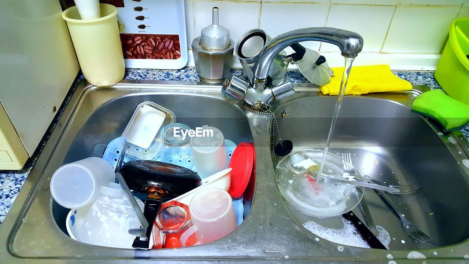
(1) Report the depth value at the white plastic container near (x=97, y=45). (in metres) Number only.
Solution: 0.628
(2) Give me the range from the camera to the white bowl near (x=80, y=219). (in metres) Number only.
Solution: 0.534
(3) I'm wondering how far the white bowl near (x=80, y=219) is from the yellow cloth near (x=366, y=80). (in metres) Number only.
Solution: 0.556
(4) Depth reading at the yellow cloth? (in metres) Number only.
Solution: 0.716
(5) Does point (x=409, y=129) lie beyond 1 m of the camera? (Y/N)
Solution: N
